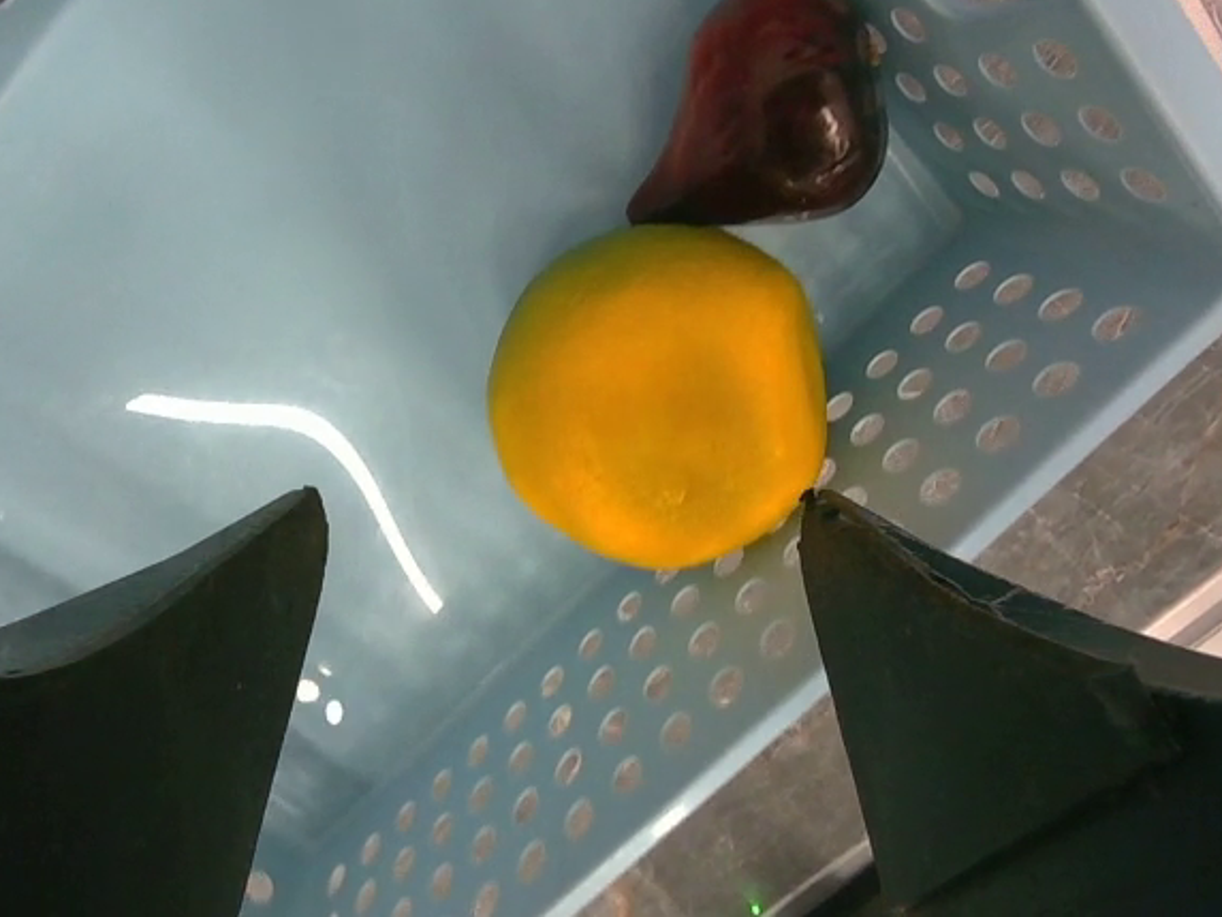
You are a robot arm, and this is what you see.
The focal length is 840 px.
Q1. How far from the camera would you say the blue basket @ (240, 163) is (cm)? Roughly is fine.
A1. Maybe 20 cm.

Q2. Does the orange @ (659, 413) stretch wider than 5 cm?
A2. Yes.

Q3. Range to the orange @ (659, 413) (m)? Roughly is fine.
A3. Maybe 0.17 m.

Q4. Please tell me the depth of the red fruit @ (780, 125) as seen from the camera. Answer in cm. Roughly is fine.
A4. 16 cm, roughly.

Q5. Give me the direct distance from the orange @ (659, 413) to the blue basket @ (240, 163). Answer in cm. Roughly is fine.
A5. 12 cm

